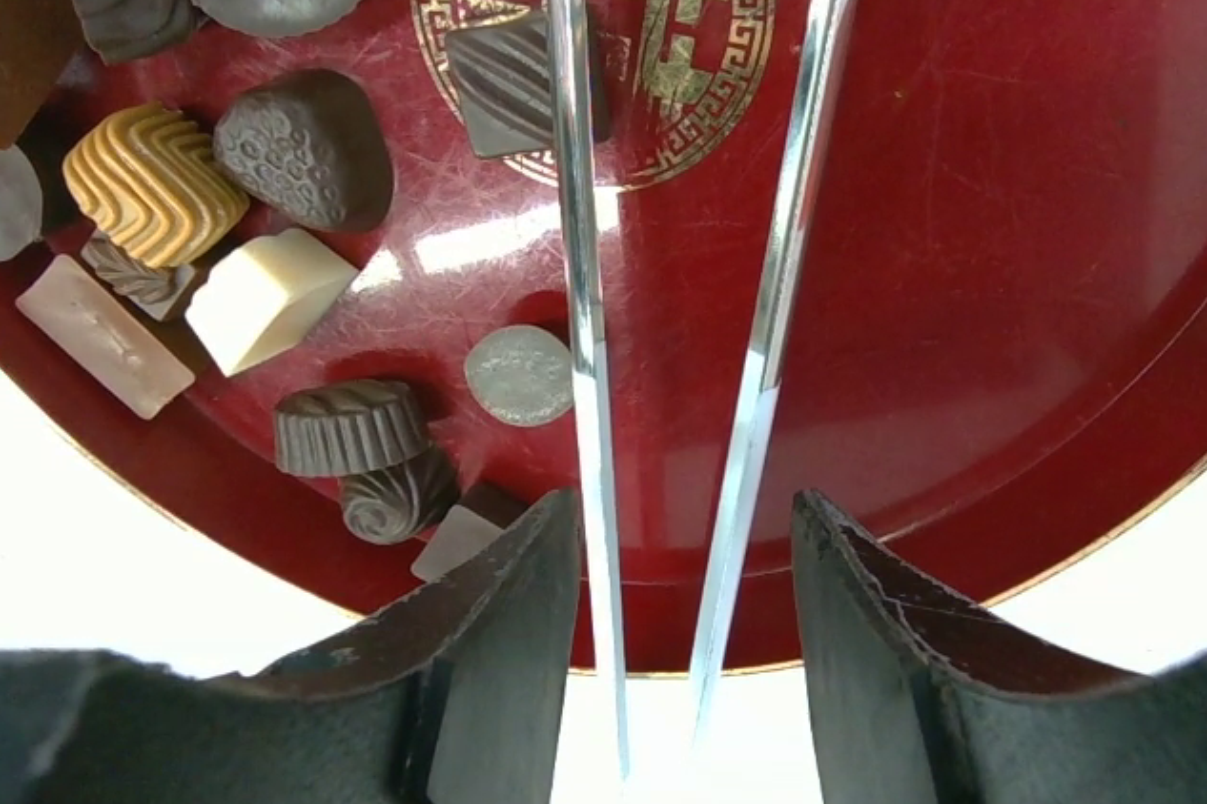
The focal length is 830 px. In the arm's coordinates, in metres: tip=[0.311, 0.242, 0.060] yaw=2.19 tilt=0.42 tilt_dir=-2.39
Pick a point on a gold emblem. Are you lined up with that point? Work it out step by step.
Gold emblem: at (681, 4)
Going straight down, the gripper lands at: (697, 388)
Offset right in the picture: about -0.004 m
Offset up in the picture: about 0.081 m
Picture right, in the arm's axes = (cos(yaw), sin(yaw)) = (cos(2.19), sin(2.19)) = (-0.580, 0.814)
Picture up, in the arm's axes = (-sin(yaw), cos(yaw)) = (-0.814, -0.580)
Move = offset right * picture right + offset up * picture up = -0.004 * (-0.580, 0.814) + 0.081 * (-0.814, -0.580) = (-0.064, -0.050) m
New position = tip + move = (0.311, 0.242) + (-0.064, -0.050) = (0.247, 0.192) m
Length of the move = sqrt((-0.064)^2 + (-0.050)^2) = 0.081 m
Lined up (within 0.02 m)? 0.081 >= 0.02, so no
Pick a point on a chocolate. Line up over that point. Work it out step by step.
Chocolate: at (300, 147)
Going straight down, the gripper lands at: (697, 388)
Offset right in the picture: about -0.076 m
Offset up in the picture: about 0.057 m
Picture right, in the arm's axes = (cos(yaw), sin(yaw)) = (cos(2.19), sin(2.19)) = (-0.580, 0.814)
Picture up, in the arm's axes = (-sin(yaw), cos(yaw)) = (-0.814, -0.580)
Move = offset right * picture right + offset up * picture up = -0.076 * (-0.580, 0.814) + 0.057 * (-0.814, -0.580) = (-0.002, -0.095) m
New position = tip + move = (0.311, 0.242) + (-0.002, -0.095) = (0.309, 0.147) m
Length of the move = sqrt((-0.002)^2 + (-0.095)^2) = 0.095 m
Lined up before the move (within 0.02 m)? 0.095 >= 0.02, so no
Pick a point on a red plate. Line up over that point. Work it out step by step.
Red plate: at (1148, 128)
Going straight down, the gripper lands at: (697, 388)
Offset right in the picture: about 0.087 m
Offset up in the picture: about 0.061 m
Picture right, in the arm's axes = (cos(yaw), sin(yaw)) = (cos(2.19), sin(2.19)) = (-0.580, 0.814)
Picture up, in the arm's axes = (-sin(yaw), cos(yaw)) = (-0.814, -0.580)
Move = offset right * picture right + offset up * picture up = 0.087 * (-0.580, 0.814) + 0.061 * (-0.814, -0.580) = (-0.100, 0.035) m
New position = tip + move = (0.311, 0.242) + (-0.100, 0.035) = (0.211, 0.277) m
Length of the move = sqrt((-0.100)^2 + 0.035^2) = 0.106 m
Lined up before the move (within 0.02 m)? 0.106 >= 0.02, so no
